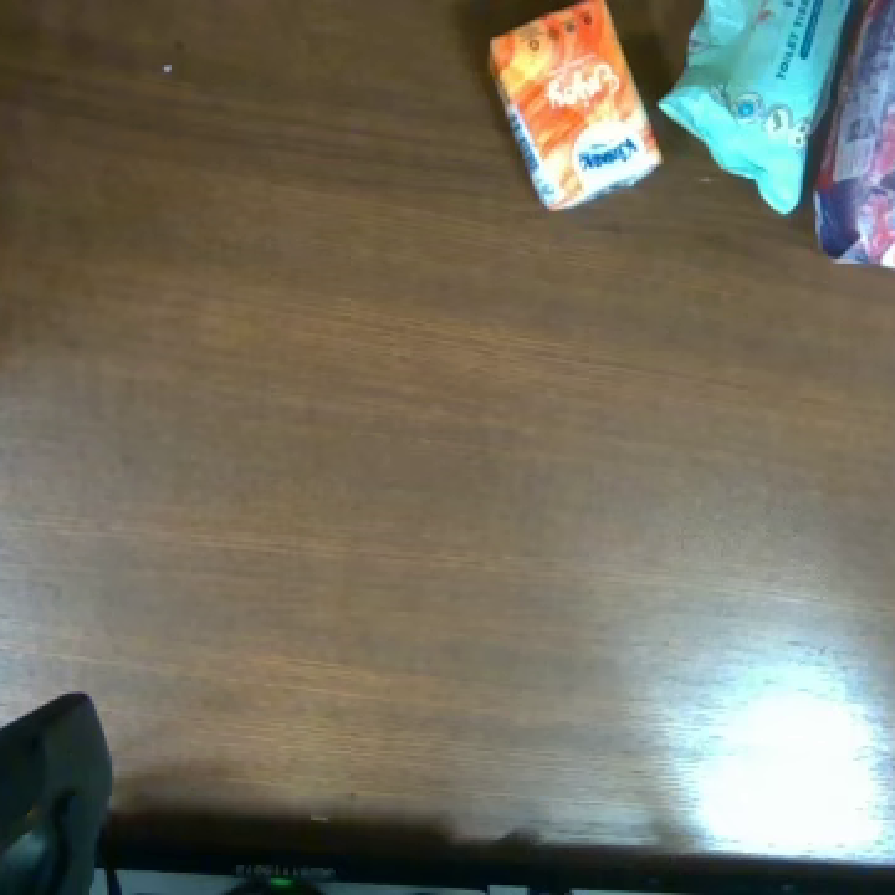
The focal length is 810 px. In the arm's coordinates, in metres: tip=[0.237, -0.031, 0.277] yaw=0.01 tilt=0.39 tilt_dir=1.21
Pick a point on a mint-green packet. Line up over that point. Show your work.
Mint-green packet: pixel (749, 95)
Going straight down, the gripper lands at: (418, 459)
Gap right in the image ≈ 0.137 m
Gap up in the image ≈ 0.160 m
Image right, in the arm's axes = (cos(yaw), sin(yaw)) = (cos(0.01), sin(0.01)) = (1.000, 0.010)
Image up, in the arm's axes = (-sin(yaw), cos(yaw)) = (-0.010, 1.000)
Move = gap right × image right + gap up × image up = 0.137 × (1.000, 0.010) + 0.160 × (-0.010, 1.000) = (0.135, 0.161) m
Goal = tip + move = (0.237, -0.031) + (0.135, 0.161) = (0.372, 0.130) m
Length of the move = √(0.135² + 0.161²) = 0.210 m
Already lined up (within 0.02 m)? 0.210 ≥ 0.02, so no
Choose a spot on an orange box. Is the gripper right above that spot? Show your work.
Orange box: pixel (555, 63)
Going straight down, the gripper lands at: (418, 459)
Gap right in the image ≈ 0.056 m
Gap up in the image ≈ 0.172 m
Image right, in the arm's axes = (cos(yaw), sin(yaw)) = (cos(0.01), sin(0.01)) = (1.000, 0.010)
Image up, in the arm's axes = (-sin(yaw), cos(yaw)) = (-0.010, 1.000)
Move = gap right × image right + gap up × image up = 0.056 × (1.000, 0.010) + 0.172 × (-0.010, 1.000) = (0.054, 0.173) m
Goal = tip + move = (0.237, -0.031) + (0.054, 0.173) = (0.291, 0.142) m
Length of the move = √(0.054² + 0.173²) = 0.181 m
Lined up (within 0.02 m)? 0.181 ≥ 0.02, so no
